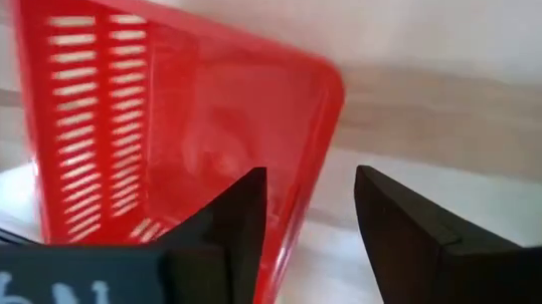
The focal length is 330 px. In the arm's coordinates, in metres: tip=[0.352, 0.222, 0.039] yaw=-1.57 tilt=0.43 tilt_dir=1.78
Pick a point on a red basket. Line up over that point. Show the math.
Red basket: at (157, 123)
Spot straight below the gripper: (347, 124)
Gap right in the image ≈ -0.087 m
Gap up in the image ≈ -0.005 m
Image right, in the arm's axes = (cos(yaw), sin(yaw)) = (cos(-1.57), sin(-1.57)) = (0.001, -1.000)
Image up, in the arm's axes = (-sin(yaw), cos(yaw)) = (1.000, 0.001)
Move = gap right × image right + gap up × image up = -0.087 × (0.001, -1.000) + (-0.005) × (1.000, 0.001) = (-0.005, 0.087) m
New position = tip + move = (0.352, 0.222) + (-0.005, 0.087) = (0.347, 0.309) m
Length of the move = √((-0.005)² + 0.087²) = 0.087 m
Already lined up (within 0.02 m)? 0.087 ≥ 0.02, so no
